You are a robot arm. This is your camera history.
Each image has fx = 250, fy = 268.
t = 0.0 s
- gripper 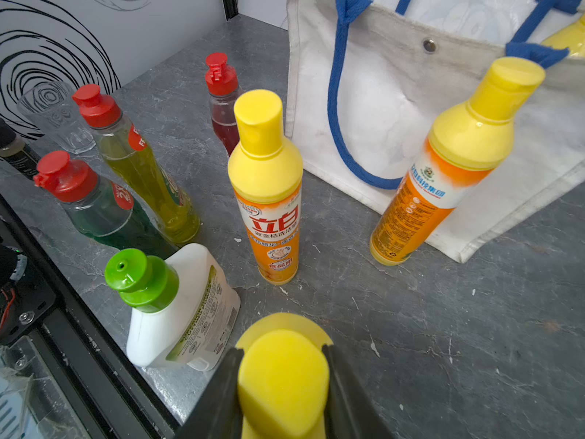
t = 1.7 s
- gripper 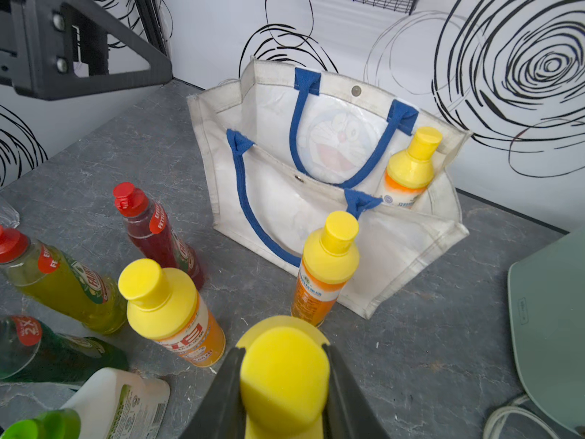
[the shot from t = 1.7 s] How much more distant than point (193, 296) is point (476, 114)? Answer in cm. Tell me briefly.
29.4 cm farther.
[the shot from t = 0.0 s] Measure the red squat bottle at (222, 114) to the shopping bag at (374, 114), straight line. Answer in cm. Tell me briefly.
Best guess: 18.3 cm.
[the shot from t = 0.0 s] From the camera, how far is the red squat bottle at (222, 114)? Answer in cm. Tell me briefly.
About 24.7 cm from the camera.
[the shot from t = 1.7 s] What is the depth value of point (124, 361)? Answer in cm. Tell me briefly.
Depth: 33.1 cm.
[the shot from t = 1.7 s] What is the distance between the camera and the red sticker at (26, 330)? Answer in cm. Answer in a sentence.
I'd estimate 20.9 cm.
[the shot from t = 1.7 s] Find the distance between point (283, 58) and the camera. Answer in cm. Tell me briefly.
Around 60.6 cm.
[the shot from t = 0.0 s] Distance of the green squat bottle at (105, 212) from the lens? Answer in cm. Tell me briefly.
Somewhere near 19.2 cm.
